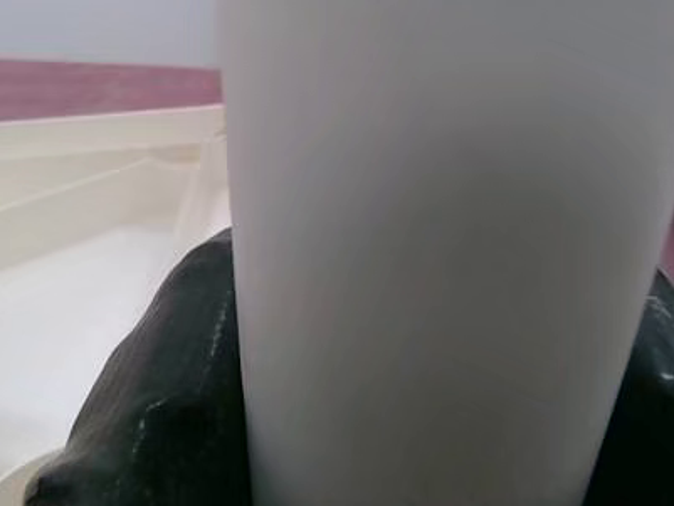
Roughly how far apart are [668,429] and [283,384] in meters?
0.033

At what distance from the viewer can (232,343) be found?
63 millimetres

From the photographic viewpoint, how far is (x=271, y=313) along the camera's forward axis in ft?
0.190

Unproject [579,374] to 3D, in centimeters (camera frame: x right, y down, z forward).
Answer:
(2.0, 1.0, 5.8)

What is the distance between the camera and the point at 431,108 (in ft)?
0.196

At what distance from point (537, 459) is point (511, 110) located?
0.100ft

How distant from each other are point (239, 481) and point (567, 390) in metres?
0.030

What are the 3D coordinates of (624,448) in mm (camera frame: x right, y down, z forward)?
(26, 17, 62)

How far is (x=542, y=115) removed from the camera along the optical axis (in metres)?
0.060

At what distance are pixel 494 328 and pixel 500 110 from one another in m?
0.019

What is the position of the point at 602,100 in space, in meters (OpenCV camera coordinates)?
(0.024, -0.014, 0.060)

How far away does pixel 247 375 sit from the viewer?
0.063 m

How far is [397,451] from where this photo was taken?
6.0cm

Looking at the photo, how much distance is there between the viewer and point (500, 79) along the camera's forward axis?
5.9 centimetres

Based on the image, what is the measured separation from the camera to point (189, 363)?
6.0cm

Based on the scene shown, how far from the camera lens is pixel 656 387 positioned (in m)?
0.059
